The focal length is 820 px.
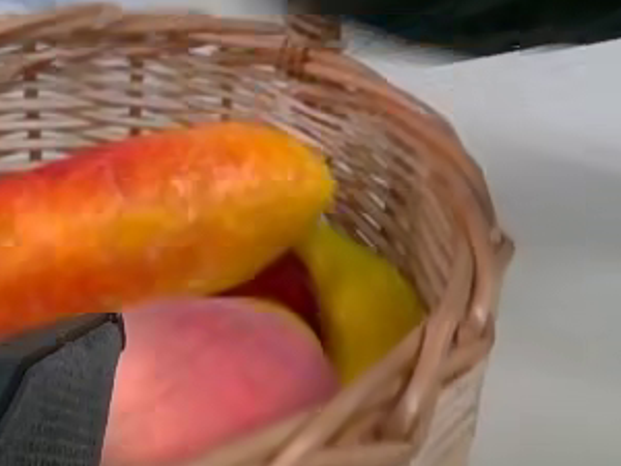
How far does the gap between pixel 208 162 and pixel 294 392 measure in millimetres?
69

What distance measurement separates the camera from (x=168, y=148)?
0.701 ft

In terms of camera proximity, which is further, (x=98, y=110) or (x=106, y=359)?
(x=98, y=110)

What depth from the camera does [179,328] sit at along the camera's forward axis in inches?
6.98

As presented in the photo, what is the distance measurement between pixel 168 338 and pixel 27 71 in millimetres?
128

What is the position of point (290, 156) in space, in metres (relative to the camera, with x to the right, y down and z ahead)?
(-0.005, -0.020, 0.222)

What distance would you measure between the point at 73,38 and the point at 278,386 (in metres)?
0.14

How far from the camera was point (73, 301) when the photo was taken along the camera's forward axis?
20.4 centimetres

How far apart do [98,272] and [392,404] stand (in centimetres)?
9.5

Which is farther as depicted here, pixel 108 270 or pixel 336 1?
pixel 108 270

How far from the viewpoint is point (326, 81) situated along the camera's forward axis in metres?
0.25

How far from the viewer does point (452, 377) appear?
0.15m

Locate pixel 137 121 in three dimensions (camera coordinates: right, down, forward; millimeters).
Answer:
(-58, -37, 279)

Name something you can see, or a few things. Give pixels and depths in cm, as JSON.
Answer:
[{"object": "smooth mango", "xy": [104, 220], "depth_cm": 20.2}]

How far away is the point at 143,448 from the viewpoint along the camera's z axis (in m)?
0.15

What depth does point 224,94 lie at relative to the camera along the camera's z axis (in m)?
0.27

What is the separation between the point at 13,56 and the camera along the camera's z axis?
255 millimetres
